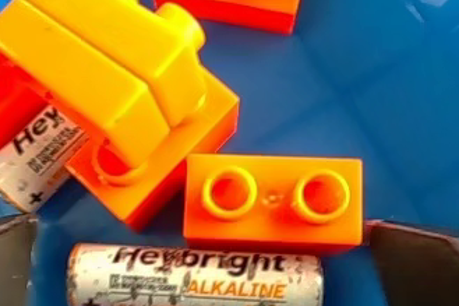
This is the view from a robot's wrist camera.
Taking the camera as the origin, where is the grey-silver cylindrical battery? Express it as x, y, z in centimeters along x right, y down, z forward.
(0.6, 1.2, 10.1)
